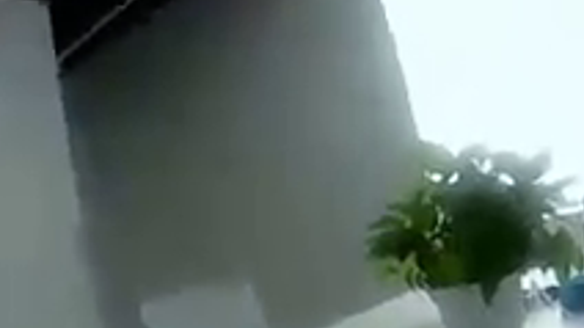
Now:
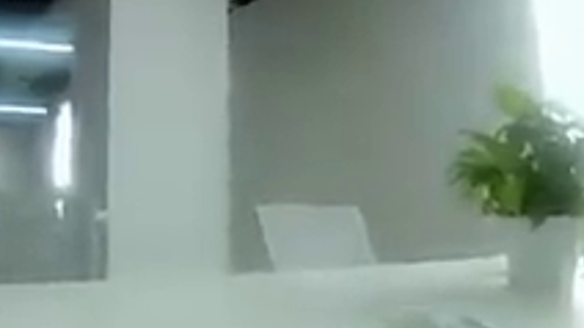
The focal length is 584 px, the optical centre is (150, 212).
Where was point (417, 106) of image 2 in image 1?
[276, 149]
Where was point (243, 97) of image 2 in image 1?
[87, 166]
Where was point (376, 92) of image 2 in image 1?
[229, 141]
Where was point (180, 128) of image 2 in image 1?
[28, 212]
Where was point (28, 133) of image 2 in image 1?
out of view
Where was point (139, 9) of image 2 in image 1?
out of view
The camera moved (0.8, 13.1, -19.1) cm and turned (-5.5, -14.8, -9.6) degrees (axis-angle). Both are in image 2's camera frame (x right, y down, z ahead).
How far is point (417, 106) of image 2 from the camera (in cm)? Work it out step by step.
Same point in image 1: (276, 149)
Lens distortion: too large to triangulate
Depth: about 249.9 cm
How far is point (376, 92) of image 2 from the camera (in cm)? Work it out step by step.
Same point in image 1: (229, 141)
Lens distortion: too large to triangulate
Depth: about 271.9 cm
